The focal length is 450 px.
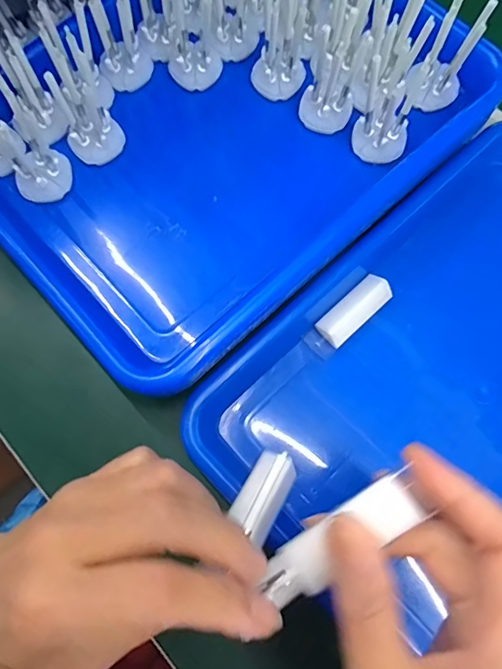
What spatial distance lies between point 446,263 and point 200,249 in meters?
0.187

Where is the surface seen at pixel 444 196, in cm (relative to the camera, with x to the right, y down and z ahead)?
(13.8, -9.9, 32.8)

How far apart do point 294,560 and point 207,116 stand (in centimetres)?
29.7

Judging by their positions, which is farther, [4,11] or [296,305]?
[4,11]

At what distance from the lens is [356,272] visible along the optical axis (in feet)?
1.003

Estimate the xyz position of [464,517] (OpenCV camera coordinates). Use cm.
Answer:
(7.7, 6.6, 16.3)

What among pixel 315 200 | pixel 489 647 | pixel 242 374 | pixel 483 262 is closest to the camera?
pixel 489 647

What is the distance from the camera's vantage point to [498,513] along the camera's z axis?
16.0cm

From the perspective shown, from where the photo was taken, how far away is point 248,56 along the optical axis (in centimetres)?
33.8

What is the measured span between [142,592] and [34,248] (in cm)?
23.9

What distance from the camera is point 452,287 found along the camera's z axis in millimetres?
345

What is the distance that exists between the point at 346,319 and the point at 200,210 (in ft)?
0.407

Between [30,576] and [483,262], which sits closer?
[30,576]

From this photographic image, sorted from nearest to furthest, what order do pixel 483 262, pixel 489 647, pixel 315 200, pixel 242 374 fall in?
pixel 489 647 < pixel 242 374 < pixel 315 200 < pixel 483 262

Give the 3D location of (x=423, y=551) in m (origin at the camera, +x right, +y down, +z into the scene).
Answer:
(0.068, 0.086, 0.178)

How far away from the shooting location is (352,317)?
30.3 centimetres

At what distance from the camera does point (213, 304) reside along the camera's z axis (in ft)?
0.950

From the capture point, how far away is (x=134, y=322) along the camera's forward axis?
281 mm

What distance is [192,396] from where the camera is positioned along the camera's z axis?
273mm

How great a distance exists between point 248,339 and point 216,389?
3.8 cm

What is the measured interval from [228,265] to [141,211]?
0.072 metres

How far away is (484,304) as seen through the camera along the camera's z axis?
349 millimetres

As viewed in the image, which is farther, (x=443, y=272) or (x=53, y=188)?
(x=443, y=272)
